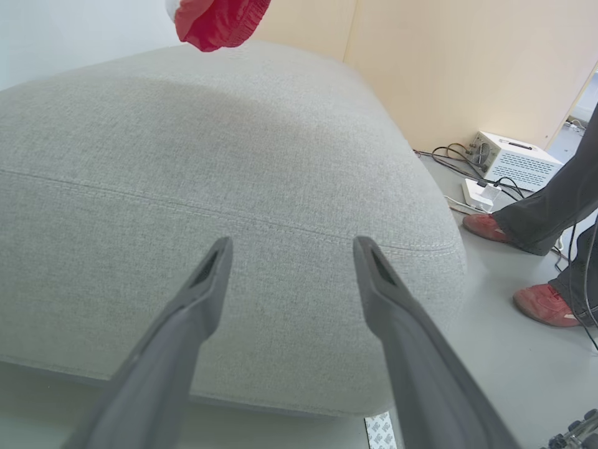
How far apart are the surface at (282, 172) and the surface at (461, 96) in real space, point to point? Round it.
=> 1.37 m.
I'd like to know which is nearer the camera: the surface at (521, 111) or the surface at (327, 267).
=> The surface at (327, 267).
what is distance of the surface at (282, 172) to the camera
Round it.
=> 0.27 m.
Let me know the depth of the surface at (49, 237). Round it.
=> 0.22 m.
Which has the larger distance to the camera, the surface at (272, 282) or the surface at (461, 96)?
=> The surface at (461, 96).
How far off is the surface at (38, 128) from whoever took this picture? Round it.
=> 0.24 m.
